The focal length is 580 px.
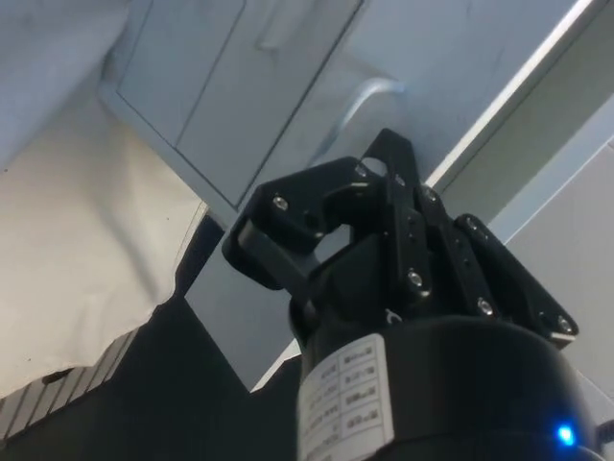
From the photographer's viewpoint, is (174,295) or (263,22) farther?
(174,295)

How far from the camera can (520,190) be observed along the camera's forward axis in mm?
349

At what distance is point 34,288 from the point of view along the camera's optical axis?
2.232 ft

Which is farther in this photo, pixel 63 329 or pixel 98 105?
pixel 63 329

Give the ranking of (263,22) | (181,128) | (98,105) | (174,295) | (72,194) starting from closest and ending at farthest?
(263,22)
(181,128)
(98,105)
(72,194)
(174,295)

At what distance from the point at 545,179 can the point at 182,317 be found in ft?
2.925

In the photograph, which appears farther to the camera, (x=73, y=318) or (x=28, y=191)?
(x=73, y=318)

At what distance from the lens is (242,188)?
468 mm

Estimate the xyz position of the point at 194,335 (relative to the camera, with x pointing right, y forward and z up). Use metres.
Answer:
(-0.228, 1.165, -0.189)

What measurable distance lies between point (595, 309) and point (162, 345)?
0.866 m

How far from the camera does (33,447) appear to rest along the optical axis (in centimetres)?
100.2

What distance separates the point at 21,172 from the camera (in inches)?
20.58

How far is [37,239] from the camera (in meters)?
0.613

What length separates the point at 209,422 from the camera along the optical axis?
1.119 m

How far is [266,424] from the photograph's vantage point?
1.150 metres

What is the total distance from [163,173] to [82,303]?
0.233 metres

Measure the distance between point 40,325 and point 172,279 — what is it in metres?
0.242

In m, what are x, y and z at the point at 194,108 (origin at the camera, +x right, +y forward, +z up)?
(-0.092, 0.470, 0.107)

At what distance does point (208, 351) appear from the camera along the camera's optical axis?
1163 millimetres

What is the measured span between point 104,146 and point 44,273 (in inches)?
7.43

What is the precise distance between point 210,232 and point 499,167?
68.8cm

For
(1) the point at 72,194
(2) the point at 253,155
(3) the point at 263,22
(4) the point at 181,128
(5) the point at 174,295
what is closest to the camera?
(3) the point at 263,22

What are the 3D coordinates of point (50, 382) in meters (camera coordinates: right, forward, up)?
(-0.408, 0.929, -0.224)
